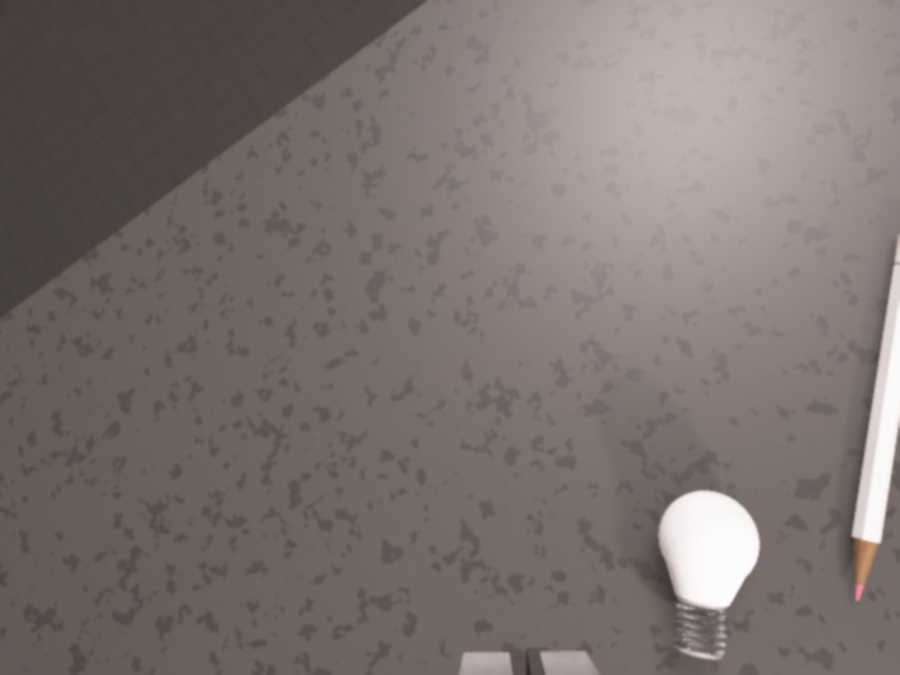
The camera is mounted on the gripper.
whats the distance to the pencil from the gripper fingers
Answer in cm. Answer in a sentence. -> The separation between the fingertips and the pencil measures 19.9 cm.
how far r the fingers from the bulb
Answer in cm. Answer in a sentence. -> From the fingertips, the distance to the bulb comes to 15.3 cm.
What is the lateral distance, with direction, from the gripper tips to point <301, 318>, in cm? Answer in a sentence. -> The arm's lateral step to align the jaws with point <301, 318> is 7.0 cm to the left.
What's the hand-relative offset to point <137, 229>, in cm? Answer in a sentence. -> To touch point <137, 229>, the robot must shift its gripper 15.2 cm to the left, 4.5 cm up and 25.1 cm forward.
In image terms, is point <855, 478> left of the end effector? Write 1 for yes and 0 for no. -> 0
Along the approach direction, how far must the gripper still advance to reach point <301, 318>, in cm? Answer in a sentence. -> Point <301, 318> lies ahead of the gripper tips, along the gripper axis, by 21.6 cm.
Would a 20 cm advance of the TCP along its approach vector fall short of point <855, 478>? Write 1 for yes and 0 for no. -> 0
